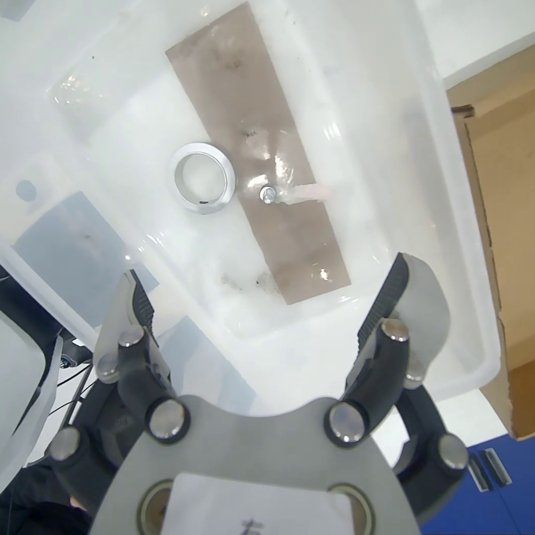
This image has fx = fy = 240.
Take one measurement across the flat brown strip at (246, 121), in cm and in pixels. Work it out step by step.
Actual size ~ 21.8 cm
Edge pixels: (206, 25), (320, 294)
Size in pixels = sqrt((320 - 206)**2 + (294 - 25)**2) = 292 px
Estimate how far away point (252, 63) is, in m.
0.152
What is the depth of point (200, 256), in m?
0.214
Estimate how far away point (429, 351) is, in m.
0.080
